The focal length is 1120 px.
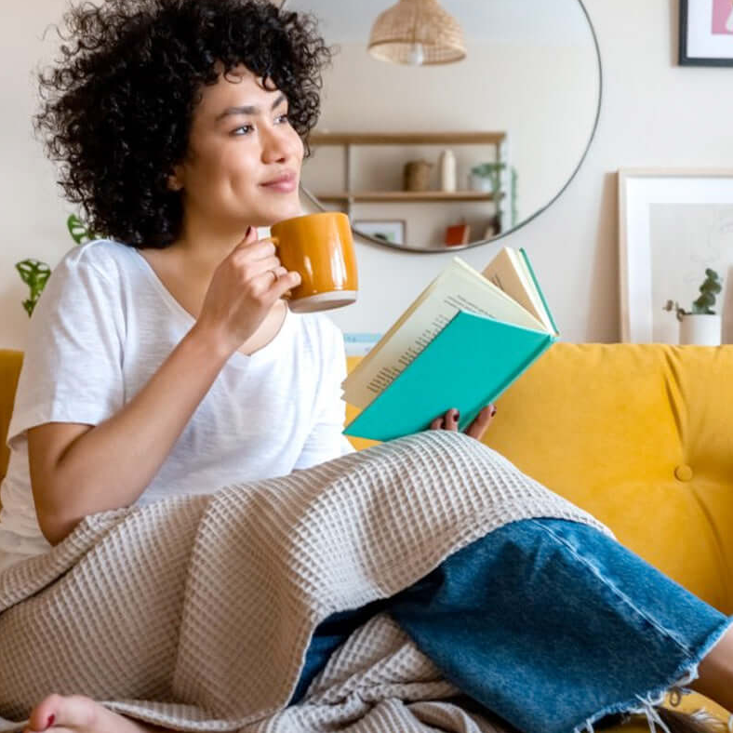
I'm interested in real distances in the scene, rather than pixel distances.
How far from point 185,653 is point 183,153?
705 mm

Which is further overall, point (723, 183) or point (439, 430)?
point (723, 183)

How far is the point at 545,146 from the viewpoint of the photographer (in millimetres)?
2387

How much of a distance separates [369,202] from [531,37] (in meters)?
0.49

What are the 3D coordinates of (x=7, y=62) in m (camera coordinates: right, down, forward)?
(-0.76, -0.64, 2.42)

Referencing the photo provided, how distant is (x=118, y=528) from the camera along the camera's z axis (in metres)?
1.16

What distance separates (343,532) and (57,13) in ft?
5.70

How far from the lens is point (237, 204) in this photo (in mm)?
1466

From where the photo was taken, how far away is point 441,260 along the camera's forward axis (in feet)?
7.87

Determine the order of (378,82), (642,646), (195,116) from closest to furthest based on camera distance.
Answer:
1. (642,646)
2. (195,116)
3. (378,82)

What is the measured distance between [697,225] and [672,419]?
833mm

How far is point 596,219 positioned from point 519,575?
152 cm

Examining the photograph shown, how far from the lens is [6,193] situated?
2.42 m

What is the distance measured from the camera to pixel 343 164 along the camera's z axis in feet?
7.80

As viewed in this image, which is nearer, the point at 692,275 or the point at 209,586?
the point at 209,586

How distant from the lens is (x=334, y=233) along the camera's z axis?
1.28m

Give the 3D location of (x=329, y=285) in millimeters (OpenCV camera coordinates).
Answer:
(-41, -92, 1274)

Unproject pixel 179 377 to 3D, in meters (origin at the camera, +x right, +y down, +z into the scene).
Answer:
(-0.20, 0.01, 1.24)

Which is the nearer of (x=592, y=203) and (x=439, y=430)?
(x=439, y=430)

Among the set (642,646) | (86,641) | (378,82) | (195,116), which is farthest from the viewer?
(378,82)

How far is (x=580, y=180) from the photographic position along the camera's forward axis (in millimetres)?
2411

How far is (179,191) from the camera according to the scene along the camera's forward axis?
1548mm

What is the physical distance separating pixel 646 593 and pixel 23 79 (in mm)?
1897
